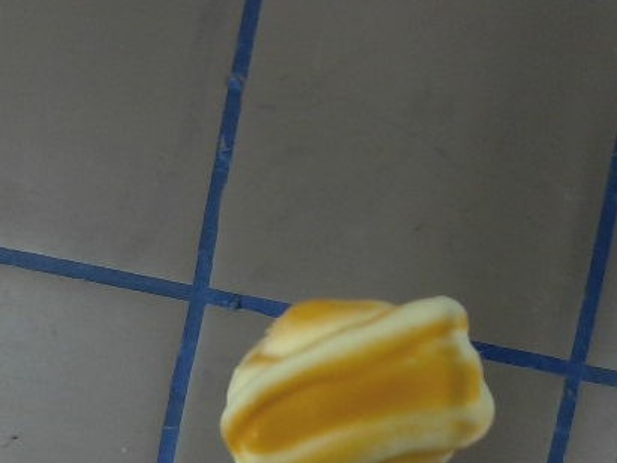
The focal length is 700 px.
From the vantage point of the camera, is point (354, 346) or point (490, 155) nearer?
point (354, 346)

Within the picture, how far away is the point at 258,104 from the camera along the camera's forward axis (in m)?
0.425

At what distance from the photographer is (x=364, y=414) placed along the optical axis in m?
0.120

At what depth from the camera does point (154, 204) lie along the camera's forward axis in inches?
16.73

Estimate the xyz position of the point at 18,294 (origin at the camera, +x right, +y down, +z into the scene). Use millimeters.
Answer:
(-177, 39, 424)

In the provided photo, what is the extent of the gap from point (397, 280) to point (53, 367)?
0.219 meters

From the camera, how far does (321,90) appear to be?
426mm

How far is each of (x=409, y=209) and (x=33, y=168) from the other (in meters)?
0.230

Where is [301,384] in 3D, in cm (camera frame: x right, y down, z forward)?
(-0.1, 2.7, 12.3)

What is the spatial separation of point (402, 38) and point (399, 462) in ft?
1.135

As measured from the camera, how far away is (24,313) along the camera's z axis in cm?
42.4

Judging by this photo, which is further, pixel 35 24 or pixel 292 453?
pixel 35 24

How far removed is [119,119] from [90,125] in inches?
0.69

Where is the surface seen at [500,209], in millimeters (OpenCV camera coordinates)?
(118, -14, 430)

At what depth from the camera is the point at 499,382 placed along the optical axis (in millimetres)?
432

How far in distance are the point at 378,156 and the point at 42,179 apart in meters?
0.204

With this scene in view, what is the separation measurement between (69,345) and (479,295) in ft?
0.836

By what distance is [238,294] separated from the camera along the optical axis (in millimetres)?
427

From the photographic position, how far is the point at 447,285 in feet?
1.412

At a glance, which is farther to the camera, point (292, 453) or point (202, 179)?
point (202, 179)

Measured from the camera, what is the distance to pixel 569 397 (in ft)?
1.422
